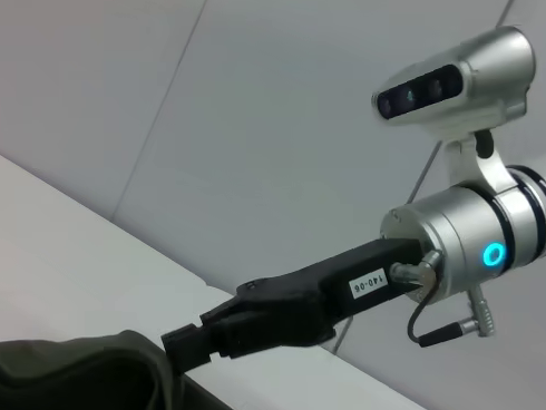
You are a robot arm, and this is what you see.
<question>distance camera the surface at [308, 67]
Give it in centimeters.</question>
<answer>90.1 centimeters</answer>
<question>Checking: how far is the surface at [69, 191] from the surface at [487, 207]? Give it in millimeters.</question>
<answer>751 millimeters</answer>
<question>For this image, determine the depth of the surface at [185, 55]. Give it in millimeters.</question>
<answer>970 millimeters</answer>
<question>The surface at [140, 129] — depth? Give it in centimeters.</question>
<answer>98.8 centimeters</answer>
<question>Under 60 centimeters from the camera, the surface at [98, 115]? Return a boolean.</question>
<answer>false</answer>
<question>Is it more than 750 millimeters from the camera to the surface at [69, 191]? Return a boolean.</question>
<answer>true</answer>
